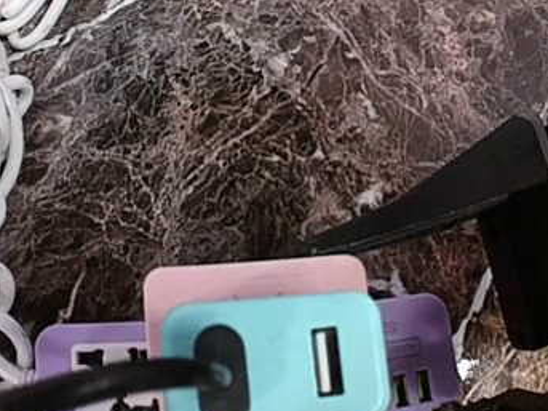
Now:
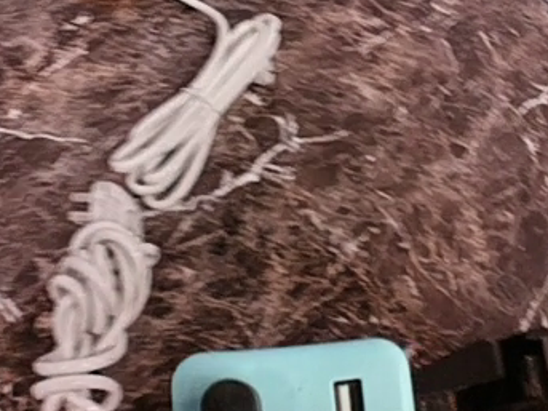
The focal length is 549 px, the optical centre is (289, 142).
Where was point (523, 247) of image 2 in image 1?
[511, 52]
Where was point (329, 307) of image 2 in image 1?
[255, 143]
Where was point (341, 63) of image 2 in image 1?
out of view
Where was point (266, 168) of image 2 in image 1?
out of view
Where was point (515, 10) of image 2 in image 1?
out of view
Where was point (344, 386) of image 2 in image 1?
moved
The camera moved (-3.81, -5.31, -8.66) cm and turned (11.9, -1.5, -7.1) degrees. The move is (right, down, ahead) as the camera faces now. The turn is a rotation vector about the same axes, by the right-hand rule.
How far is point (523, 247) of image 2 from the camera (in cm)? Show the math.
In image 1: (511, 52)
Lens distortion: too large to triangulate
Estimated depth ≈ 38.9 cm
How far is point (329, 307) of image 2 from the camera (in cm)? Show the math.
In image 1: (255, 143)
Lens distortion: small
With the camera's turn undone = (255, 143) rotated by (-11.9, 1.5, 7.1) degrees = (262, 255)
Shift in x = 262 − 329 = -67 px
Pixels from centre = 262 − 289 = -27 px
Depth = (focal length × move right − pixels from centre × move ahead) ÷ shift = (549 × (-3.81) − (-27) × (-8.66)) ÷ (-67) = (-2091.69 − 233.82) ÷ (-67) = -2325.51 ÷ (-67) = 34.7 cm
